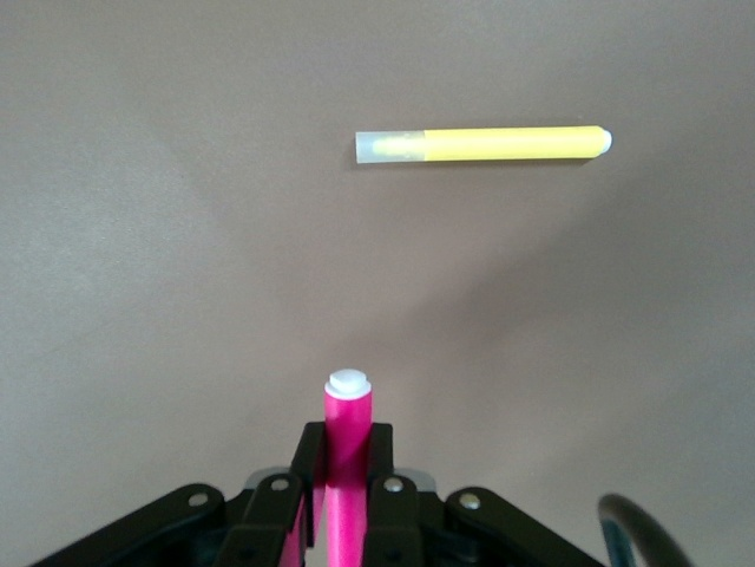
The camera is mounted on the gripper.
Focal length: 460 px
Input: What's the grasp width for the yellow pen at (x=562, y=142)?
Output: 0.6 in
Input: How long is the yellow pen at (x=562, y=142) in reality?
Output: 5.2 in
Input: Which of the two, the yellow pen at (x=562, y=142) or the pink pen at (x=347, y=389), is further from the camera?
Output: The yellow pen
